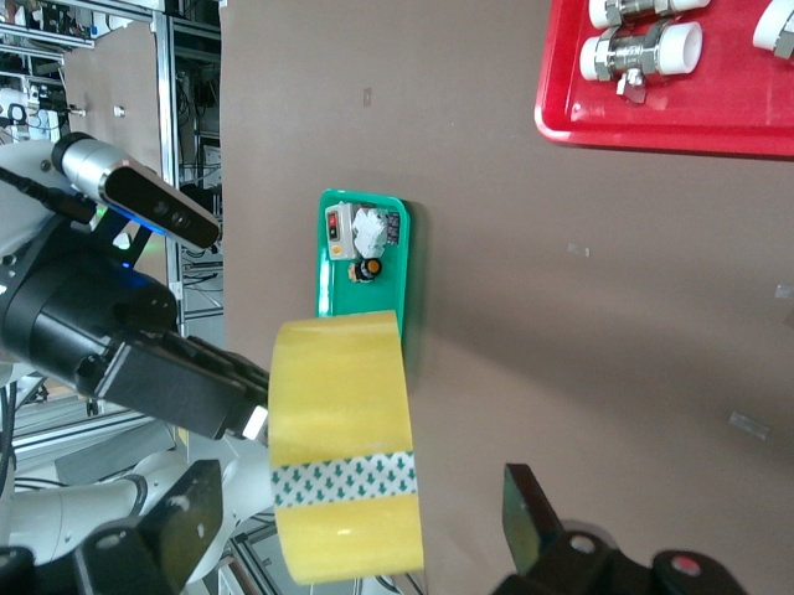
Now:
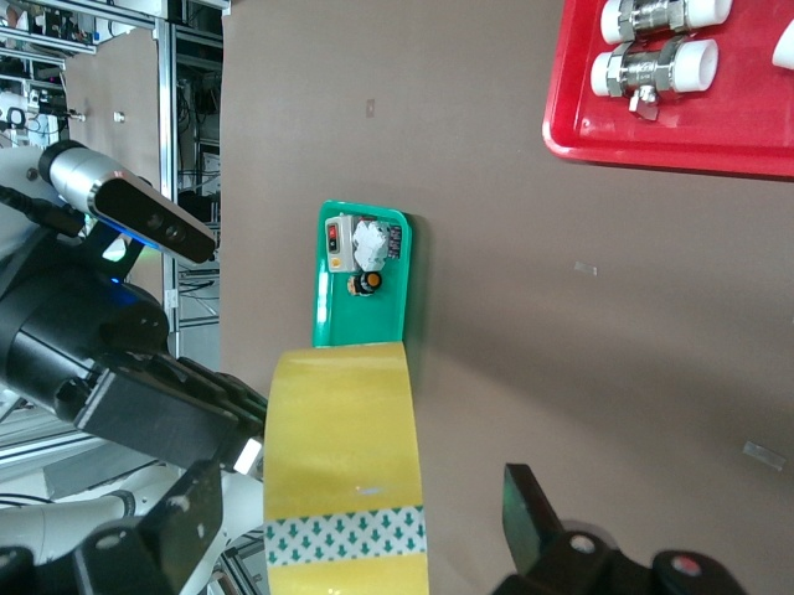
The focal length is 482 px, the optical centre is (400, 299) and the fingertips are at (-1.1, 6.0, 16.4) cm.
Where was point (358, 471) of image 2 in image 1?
[354, 422]
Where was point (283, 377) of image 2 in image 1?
[284, 343]
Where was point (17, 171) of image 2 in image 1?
[32, 162]
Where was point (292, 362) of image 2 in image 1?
[292, 330]
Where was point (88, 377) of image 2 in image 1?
[105, 353]
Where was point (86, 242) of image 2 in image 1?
[97, 229]
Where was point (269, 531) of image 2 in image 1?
[275, 476]
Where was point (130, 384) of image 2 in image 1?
[145, 356]
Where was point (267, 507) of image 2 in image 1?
[272, 456]
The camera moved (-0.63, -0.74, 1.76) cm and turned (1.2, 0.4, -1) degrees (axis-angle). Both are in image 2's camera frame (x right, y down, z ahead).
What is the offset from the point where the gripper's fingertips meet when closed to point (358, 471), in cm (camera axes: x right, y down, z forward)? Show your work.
In image 1: (354, 422)
Lens distortion: small
Corrected for the turn = (354, 422) rotated by (-1.2, -0.4, 1) degrees = (348, 432)
Disparity in y = 432 - 471 = -39 px
Pixels from centre = 432 - 299 = 133 px
Depth = (focal length · move down - pixels from centre · move ahead) / disparity = (482 · (-0.74) - 133 · 1.76) / (-39) = (-356.68 - 234.08) / (-39) = -590.76 / (-39) = 15.1 cm
Right of the camera = (x - centre x) · depth / focal length = (358 - 400) · 15.1 / 482 = -1.3 cm
Down from the camera = (y - centre y) · depth / focal length = (471 - 299) · 15.1 / 482 = 5.4 cm
Offset = (right, down, depth) - fingertips = (-1.3, 5.4, 15.1) - (-1.1, 6.0, 16.4) = (-0.2, -0.6, -1.3) cm
Would closing now pinch that exact spot? yes
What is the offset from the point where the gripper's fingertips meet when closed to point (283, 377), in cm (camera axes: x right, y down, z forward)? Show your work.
In image 1: (284, 343)
Lens distortion: small
Corrected for the turn = (284, 343) rotated by (-1.2, -0.4, 1) degrees = (279, 351)
Disparity in y = 351 - 377 = -26 px
Pixels from centre = 351 - 299 = 52 px
Depth = (focal length · move down - pixels from centre · move ahead) / disparity = (482 · (-0.74) - 52 · 1.76) / (-26) = (-356.68 - 91.52) / (-26) = -448.2 / (-26) = 17.2 cm
Right of the camera = (x - centre x) · depth / focal length = (283 - 400) · 17.2 / 482 = -4.2 cm
Down from the camera = (y - centre y) · depth / focal length = (377 - 299) · 17.2 / 482 = 2.8 cm
Offset = (right, down, depth) - fingertips = (-4.2, 2.8, 17.2) - (-1.1, 6.0, 16.4) = (-3.1, -3.2, 0.8) cm
Would closing now pinch that exact spot? no
